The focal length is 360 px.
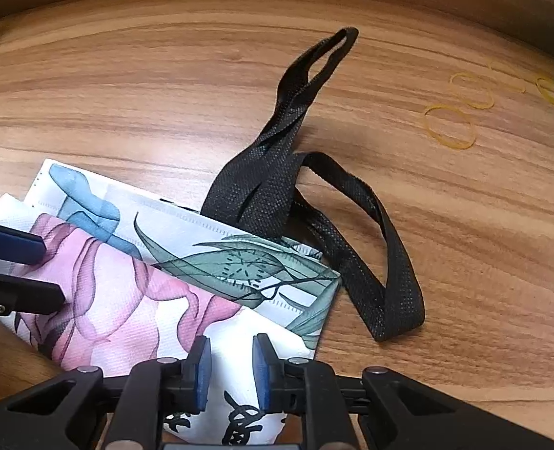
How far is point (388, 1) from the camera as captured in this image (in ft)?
0.927

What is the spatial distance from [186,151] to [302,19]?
15.8 centimetres

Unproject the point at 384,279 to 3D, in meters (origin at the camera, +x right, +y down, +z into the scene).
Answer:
(0.057, 0.028, 0.183)

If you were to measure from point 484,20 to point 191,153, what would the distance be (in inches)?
12.69

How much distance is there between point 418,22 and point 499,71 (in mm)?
83

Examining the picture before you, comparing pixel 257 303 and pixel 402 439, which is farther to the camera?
pixel 257 303

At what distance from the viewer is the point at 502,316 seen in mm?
168

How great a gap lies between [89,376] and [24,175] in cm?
20.4

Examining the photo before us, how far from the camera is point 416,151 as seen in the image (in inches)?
8.16

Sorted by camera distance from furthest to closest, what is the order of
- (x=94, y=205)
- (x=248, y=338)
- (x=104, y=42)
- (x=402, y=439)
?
(x=104, y=42) → (x=94, y=205) → (x=248, y=338) → (x=402, y=439)

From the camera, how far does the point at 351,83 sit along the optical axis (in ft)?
0.751

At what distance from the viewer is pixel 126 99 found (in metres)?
0.233

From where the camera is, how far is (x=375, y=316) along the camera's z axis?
0.170m

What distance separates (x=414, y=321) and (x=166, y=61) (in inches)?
9.61

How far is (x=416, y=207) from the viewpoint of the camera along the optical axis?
0.631ft

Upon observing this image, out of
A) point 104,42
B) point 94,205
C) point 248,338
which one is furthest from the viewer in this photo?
point 104,42

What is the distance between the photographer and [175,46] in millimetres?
257

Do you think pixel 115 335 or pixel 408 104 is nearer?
pixel 115 335

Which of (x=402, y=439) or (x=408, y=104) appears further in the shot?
(x=408, y=104)

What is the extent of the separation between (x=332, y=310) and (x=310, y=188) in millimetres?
70

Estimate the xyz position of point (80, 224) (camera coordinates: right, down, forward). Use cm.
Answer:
(-11.1, -0.2, 18.5)

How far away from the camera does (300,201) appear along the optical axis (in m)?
0.193

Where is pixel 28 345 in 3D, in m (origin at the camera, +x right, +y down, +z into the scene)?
(-0.140, 0.066, 0.160)
